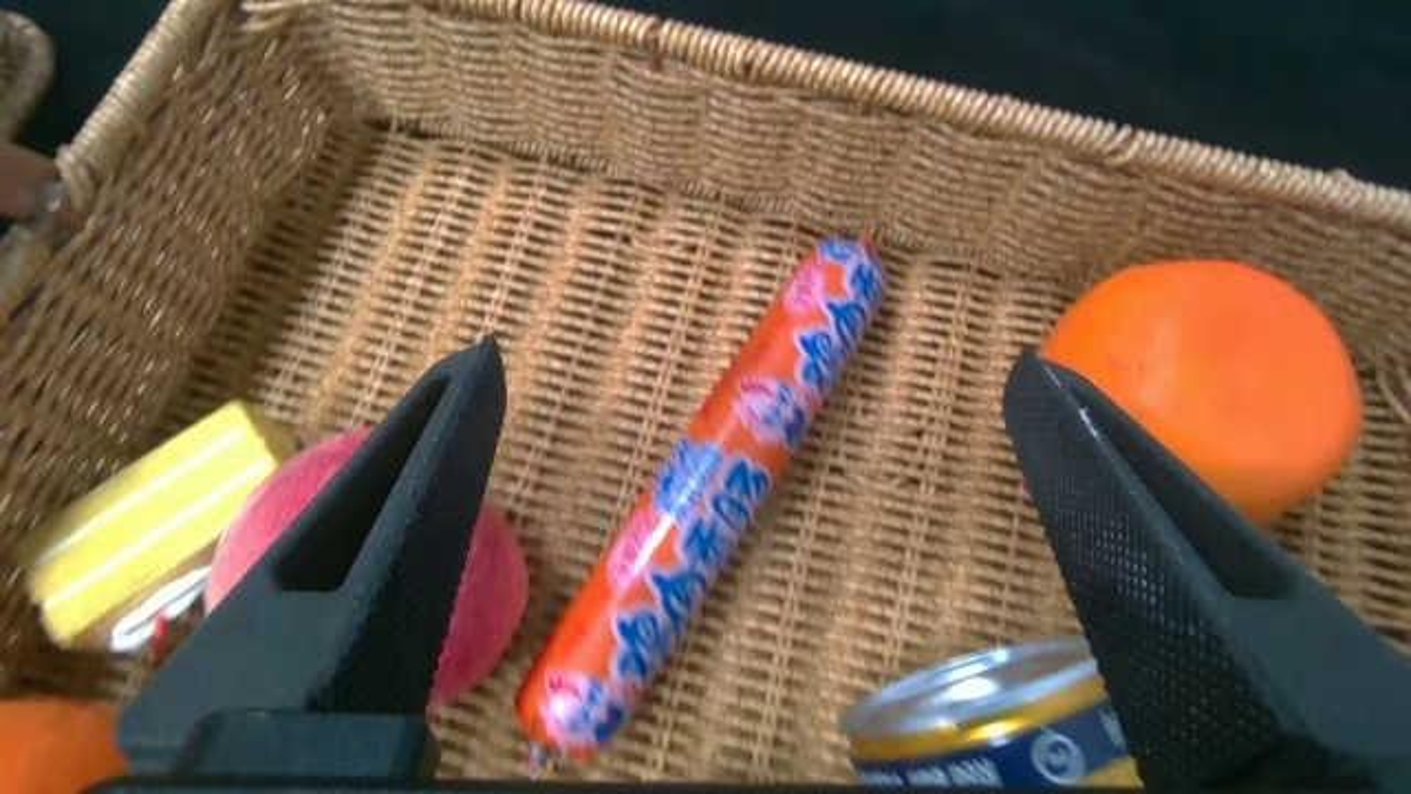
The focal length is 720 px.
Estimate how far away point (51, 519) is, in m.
0.190
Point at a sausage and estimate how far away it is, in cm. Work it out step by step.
Position in the image: (717, 477)
Edges: (660, 474), (743, 529)
Size in pixels = sqrt((743 - 660)^2 + (529 - 474)^2) = 100 px
Physical size: about 2.7 cm
Depth = focal length * physical size / size in pixels = 720 * 2.7 / 100 = 19.4 cm
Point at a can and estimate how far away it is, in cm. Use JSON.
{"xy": [995, 717], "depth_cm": 16.2}
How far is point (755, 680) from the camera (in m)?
0.205
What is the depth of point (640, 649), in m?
0.181
